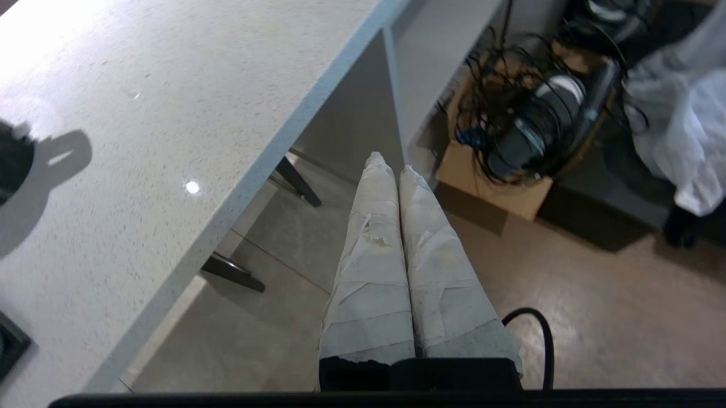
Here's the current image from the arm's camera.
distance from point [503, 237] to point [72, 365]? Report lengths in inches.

50.1

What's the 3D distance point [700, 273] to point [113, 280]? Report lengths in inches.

64.8

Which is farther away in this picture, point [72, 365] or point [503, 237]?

point [503, 237]

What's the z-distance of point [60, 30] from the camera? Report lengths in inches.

22.0

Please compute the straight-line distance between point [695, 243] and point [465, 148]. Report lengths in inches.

34.1

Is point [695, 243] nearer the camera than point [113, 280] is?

no

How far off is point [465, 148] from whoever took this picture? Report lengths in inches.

44.7

